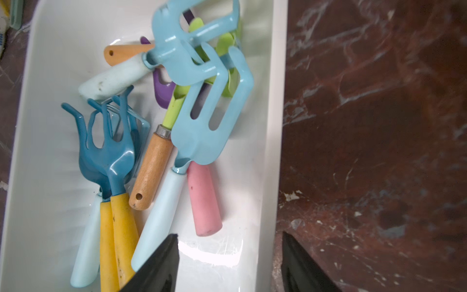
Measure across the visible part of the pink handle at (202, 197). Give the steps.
Physical size: about 2.3 cm
Opposite edges: (190, 200), (215, 196)
Apparent size = sqrt((215 - 190)^2 + (200 - 196)^2) = 25 px
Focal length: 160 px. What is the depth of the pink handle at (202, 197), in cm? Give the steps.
Distance = focal length * physical size / apparent size = 160 * 2.3 / 25 = 14.7 cm
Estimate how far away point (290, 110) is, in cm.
15.6
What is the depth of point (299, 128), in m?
0.153
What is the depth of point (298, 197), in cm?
15.0
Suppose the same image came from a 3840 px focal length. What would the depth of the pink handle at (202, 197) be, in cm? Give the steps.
Distance = focal length * physical size / apparent size = 3840 * 2.3 / 25 = 353.3 cm
